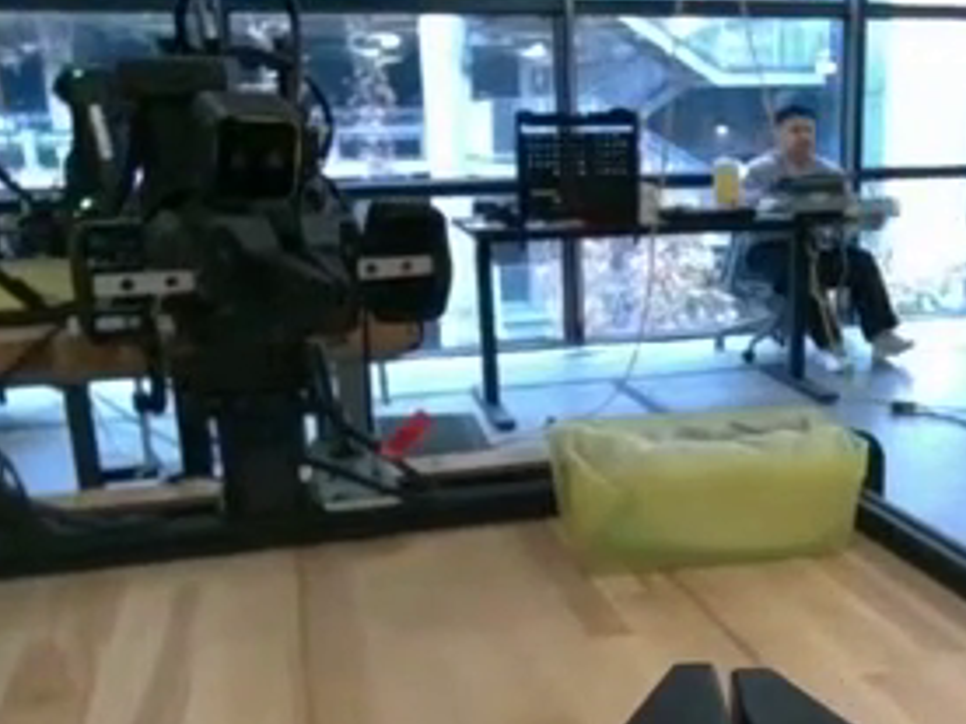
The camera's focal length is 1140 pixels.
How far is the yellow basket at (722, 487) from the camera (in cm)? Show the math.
Actual size ~ 18.3 cm
Opposite edges: (557, 499), (861, 477)
Size in pixels = sqrt((861 - 557)**2 + (499 - 477)**2) = 305 px
Distance = focal length * actual size / size in pixels = 1140 * 18.3 / 305 = 68.4 cm
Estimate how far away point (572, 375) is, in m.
4.53
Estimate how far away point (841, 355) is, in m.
4.75
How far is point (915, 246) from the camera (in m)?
4.72
